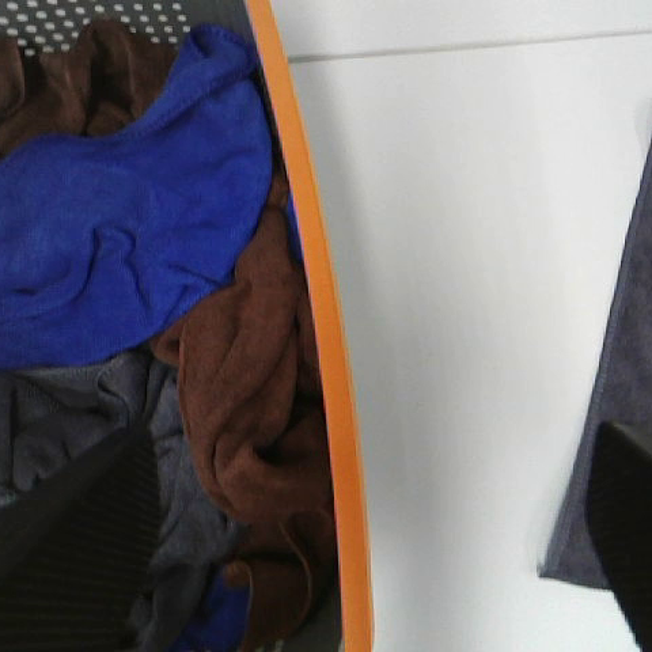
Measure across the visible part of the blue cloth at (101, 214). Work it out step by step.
True size ≈ 12.0 cm
Edges: (49, 136), (173, 319)
Size in the image = √((173 − 49)² + (319 − 136)²) = 221 px
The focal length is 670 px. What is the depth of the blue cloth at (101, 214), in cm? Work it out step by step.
Depth = focal length × true size ÷ size in the image = 670 × 12.0 ÷ 221 = 36.4 cm
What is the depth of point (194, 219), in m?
0.386
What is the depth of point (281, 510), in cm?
31.2
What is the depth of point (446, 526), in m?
0.412
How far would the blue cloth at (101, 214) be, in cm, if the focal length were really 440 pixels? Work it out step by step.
Depth = focal length × true size ÷ size in the image = 440 × 12.0 ÷ 221 = 23.9 cm
